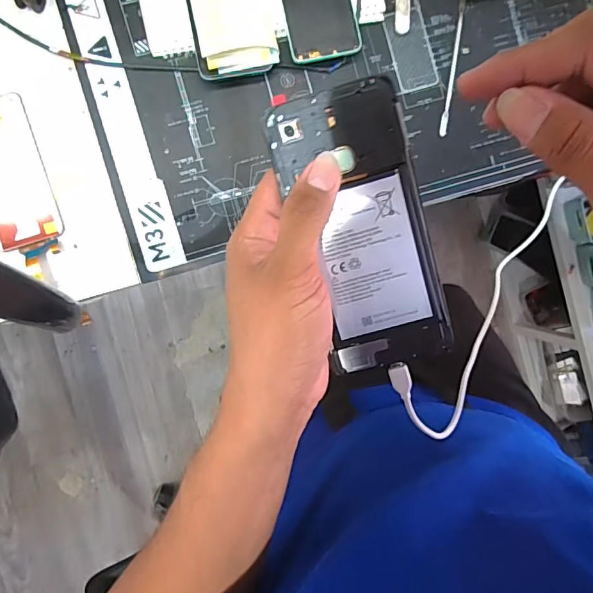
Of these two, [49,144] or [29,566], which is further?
[29,566]

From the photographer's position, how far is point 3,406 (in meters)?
1.282

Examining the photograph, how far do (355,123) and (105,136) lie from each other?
0.347 meters

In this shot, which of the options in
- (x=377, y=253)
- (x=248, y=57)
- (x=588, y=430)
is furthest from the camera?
(x=588, y=430)

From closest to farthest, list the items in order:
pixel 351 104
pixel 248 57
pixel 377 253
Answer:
1. pixel 351 104
2. pixel 377 253
3. pixel 248 57

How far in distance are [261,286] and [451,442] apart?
18.6 centimetres

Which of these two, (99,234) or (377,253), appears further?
(99,234)

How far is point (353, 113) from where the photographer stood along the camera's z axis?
0.234 m

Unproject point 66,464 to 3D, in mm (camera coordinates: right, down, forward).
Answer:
(-631, 458, 1298)

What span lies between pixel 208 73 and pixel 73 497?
1.245 metres

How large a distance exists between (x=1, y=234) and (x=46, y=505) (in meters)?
1.089

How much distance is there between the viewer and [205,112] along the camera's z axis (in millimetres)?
486

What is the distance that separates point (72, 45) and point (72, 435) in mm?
1113

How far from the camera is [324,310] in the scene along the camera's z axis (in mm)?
235

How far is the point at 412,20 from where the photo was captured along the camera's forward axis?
493mm

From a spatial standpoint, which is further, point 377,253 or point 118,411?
point 118,411

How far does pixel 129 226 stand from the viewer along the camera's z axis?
0.491 metres

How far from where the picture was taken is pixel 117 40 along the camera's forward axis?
46.8 centimetres

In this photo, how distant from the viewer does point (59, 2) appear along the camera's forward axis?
1.505 ft

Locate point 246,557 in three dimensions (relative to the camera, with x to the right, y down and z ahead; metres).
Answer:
(-0.029, 0.149, 0.275)

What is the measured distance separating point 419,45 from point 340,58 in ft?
0.310

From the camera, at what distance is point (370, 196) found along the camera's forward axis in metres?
0.248

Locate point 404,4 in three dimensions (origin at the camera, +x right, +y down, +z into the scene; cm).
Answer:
(11.7, -31.7, 47.9)
